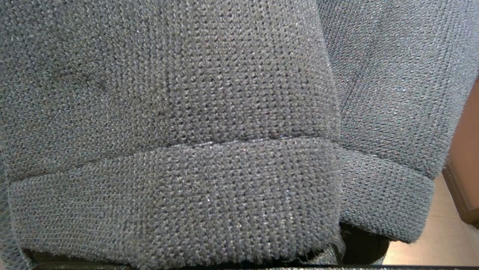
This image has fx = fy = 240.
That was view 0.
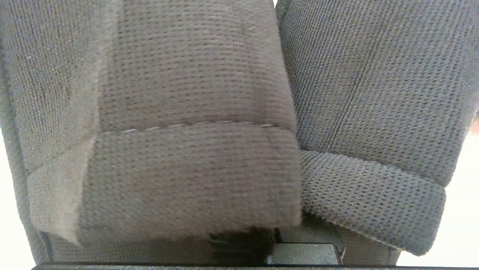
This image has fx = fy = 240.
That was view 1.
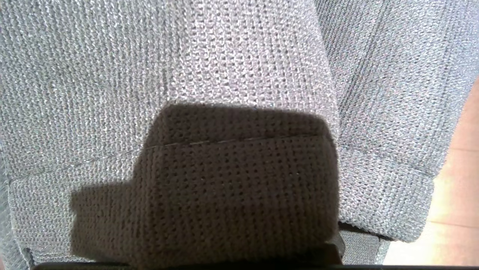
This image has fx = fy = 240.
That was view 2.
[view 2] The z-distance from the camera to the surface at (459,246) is 598 mm.
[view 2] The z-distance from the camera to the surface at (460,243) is 599 mm.
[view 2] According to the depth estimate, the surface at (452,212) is 614 mm from the camera.
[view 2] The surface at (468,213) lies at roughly 615 mm from the camera.
